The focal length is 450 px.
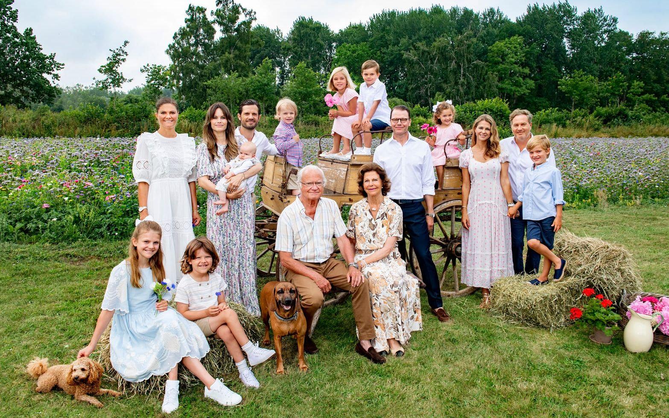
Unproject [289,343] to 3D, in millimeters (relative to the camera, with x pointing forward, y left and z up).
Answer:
(4219, 419, -1262)

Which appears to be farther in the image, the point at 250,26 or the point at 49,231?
the point at 250,26

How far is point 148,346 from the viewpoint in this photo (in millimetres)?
3293

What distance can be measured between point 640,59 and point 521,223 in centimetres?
4823

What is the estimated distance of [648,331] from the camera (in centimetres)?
387

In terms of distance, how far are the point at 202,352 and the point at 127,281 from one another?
763 mm

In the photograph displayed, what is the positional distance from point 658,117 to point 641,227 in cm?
2670

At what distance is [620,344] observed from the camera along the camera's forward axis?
4074mm

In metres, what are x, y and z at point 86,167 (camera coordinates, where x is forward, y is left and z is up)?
(8.41, 4.62, 0.78)

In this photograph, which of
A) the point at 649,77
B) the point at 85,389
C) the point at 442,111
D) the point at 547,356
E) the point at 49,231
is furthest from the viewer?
the point at 649,77

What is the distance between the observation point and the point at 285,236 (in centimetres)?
407

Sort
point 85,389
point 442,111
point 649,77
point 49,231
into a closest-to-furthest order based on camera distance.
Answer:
1. point 85,389
2. point 442,111
3. point 49,231
4. point 649,77

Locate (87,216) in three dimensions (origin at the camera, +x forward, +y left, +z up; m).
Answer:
(6.94, 3.80, -0.11)

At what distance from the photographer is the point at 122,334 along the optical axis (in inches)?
132

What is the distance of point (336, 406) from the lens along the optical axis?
323 cm

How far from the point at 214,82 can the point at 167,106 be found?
25.8m

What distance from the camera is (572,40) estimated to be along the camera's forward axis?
47.4 meters

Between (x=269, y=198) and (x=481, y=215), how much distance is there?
2468 millimetres

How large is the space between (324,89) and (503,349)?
26.9m

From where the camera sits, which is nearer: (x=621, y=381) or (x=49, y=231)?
(x=621, y=381)

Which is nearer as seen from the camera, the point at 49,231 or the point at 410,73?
the point at 49,231

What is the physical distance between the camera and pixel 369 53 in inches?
1895

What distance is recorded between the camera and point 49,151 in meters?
9.16
